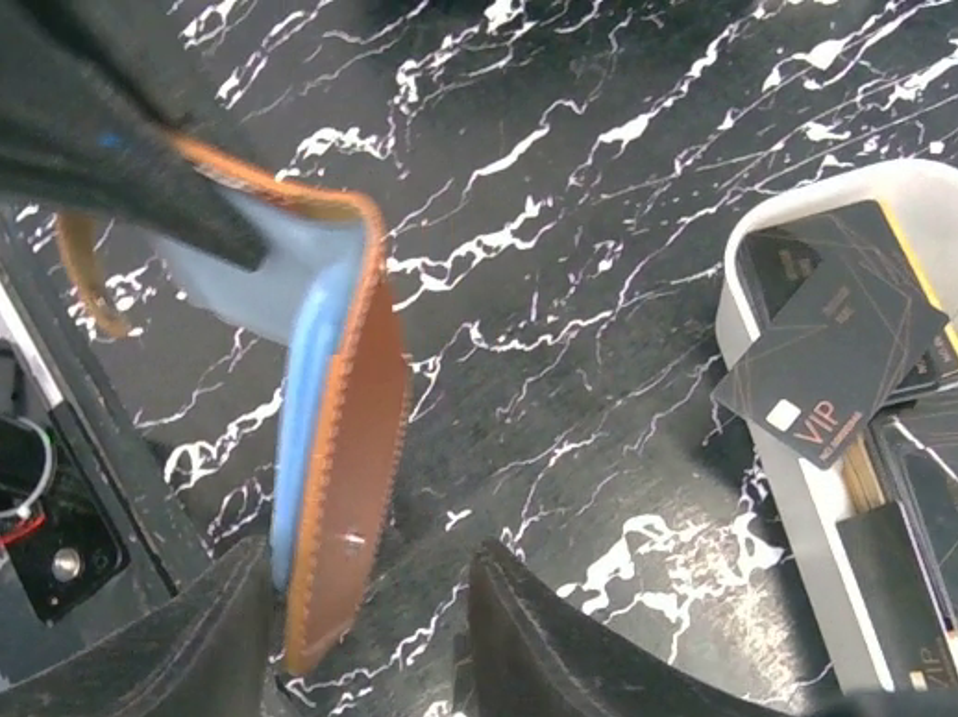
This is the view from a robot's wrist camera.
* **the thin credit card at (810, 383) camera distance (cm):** 32.5
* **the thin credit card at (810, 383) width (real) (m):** 0.053
